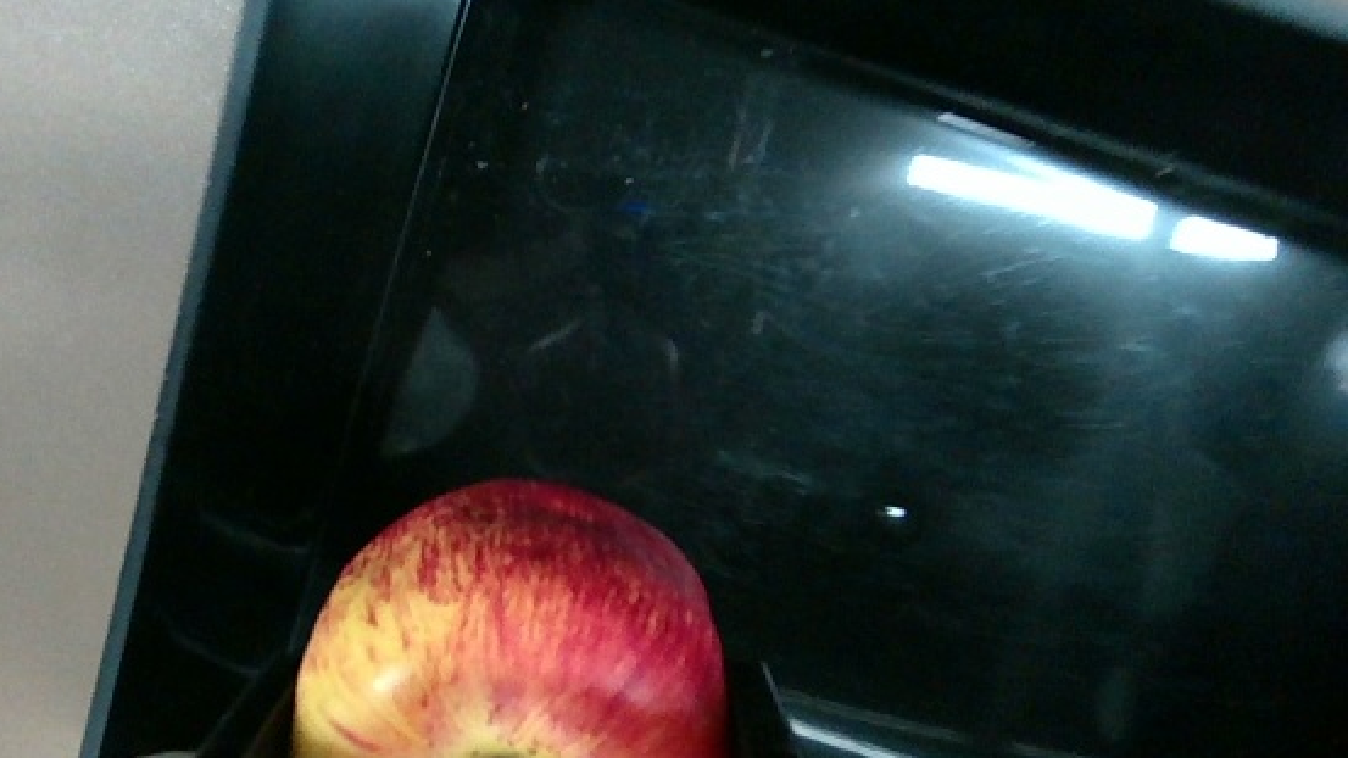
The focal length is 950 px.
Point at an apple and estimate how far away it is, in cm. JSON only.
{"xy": [508, 690], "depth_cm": 12.7}
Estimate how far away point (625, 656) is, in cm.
13.2
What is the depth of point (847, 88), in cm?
23.3
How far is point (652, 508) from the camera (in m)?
0.26
